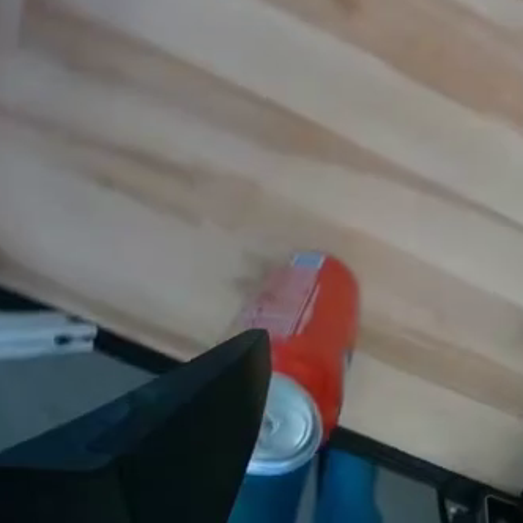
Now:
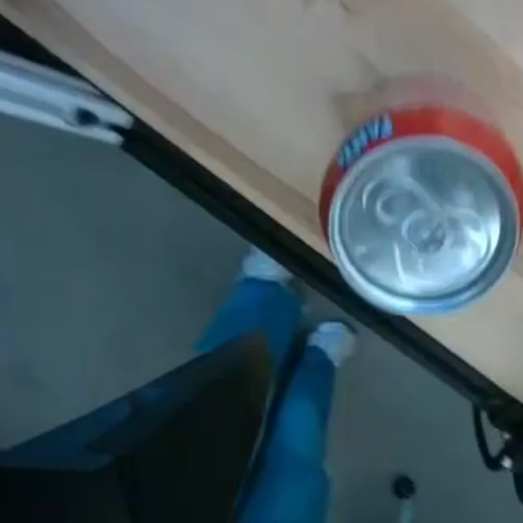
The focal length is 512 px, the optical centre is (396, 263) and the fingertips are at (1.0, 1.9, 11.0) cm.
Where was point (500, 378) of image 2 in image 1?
[442, 461]
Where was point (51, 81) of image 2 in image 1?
[33, 323]
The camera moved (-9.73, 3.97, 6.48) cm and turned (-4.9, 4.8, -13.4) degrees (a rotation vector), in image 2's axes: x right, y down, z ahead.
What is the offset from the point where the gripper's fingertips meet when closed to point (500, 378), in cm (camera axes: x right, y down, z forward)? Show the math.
In image 1: (442, 461)
Lens distortion: small
Without the rotation = (442, 461) rotated by (4.9, -4.8, 13.4) degrees = (358, 413)
Shift in x = 358 - 500 = -142 px
Pixels from centre = 358 - 396 = -38 px
Depth = (focal length · move right - pixels from centre · move ahead) / shift = (512 · (-9.73) - (-38) · 6.48) / (-142) = (-4981.76 - (-246.24)) / (-142) = -4735.52 / (-142) = 33.3 cm
Right of the camera = (x - centre x) · depth / focal length = (500 - 396) · 33.3 / 512 = 6.8 cm
Down from the camera = (y - centre y) · depth / focal length = (378 - 263) · 33.3 / 512 = 7.5 cm
From the fingertips = (right, down, depth) - fingertips = (6.8, 7.5, 33.3) - (1.0, 1.9, 11.0) = (5.8, 5.6, 22.3) cm
Would the fingertips close on that exact spot? no
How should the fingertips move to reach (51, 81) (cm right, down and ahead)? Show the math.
In image 1: (33, 323)
Lens distortion: small
Without the rotation = (33, 323) rotated by (4.9, -4.8, 13.4) degrees = (-35, 185)
Shift in y = 185 - 81 = 104 px
Pixels from centre = 185 - 263 = -78 px
Depth = (focal length · move down - pixels from centre · move ahead) / shift = (512 · 3.97 - (-78) · 6.48) / 104 = (2032.64 - (-505.44)) / 104 = 2538.08 / 104 = 24.4 cm
Right of the camera ≈ -16.7 cm
Down from the camera ≈ -8.8 cm
From the fingertips = (right, down, depth) - fingertips = (-16.7, -8.8, 24.4) - (1.0, 1.9, 11.0) = (-17.7, -10.7, 13.4) cm
Would the fingertips close on that exact spot? no
